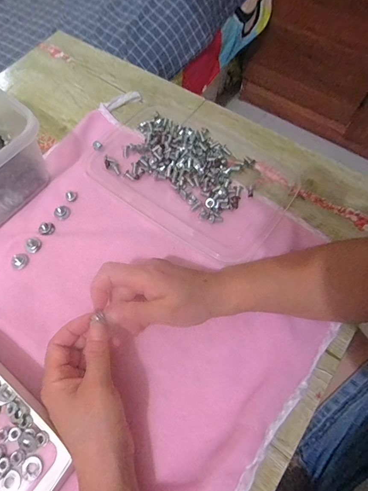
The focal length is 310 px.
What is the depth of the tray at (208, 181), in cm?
37.9
